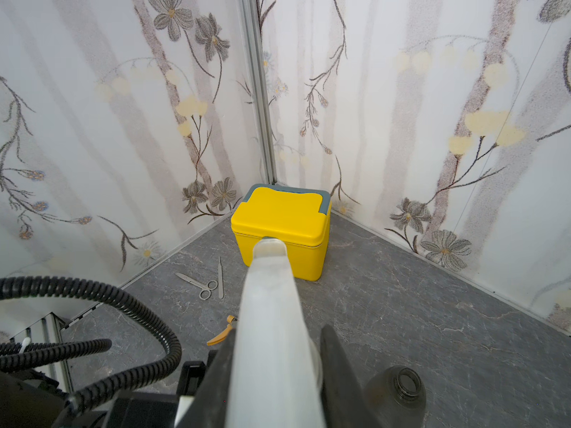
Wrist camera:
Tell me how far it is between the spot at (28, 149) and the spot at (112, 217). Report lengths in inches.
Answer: My estimate is 8 inches.
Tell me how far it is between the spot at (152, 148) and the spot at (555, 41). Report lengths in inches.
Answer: My estimate is 30 inches.
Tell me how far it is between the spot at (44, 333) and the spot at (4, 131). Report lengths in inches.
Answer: My estimate is 16 inches.
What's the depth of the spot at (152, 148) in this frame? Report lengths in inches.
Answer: 23 inches, roughly.
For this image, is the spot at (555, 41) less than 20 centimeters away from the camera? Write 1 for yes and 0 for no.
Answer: 0
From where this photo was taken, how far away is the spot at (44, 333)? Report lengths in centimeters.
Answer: Roughly 54 centimeters.
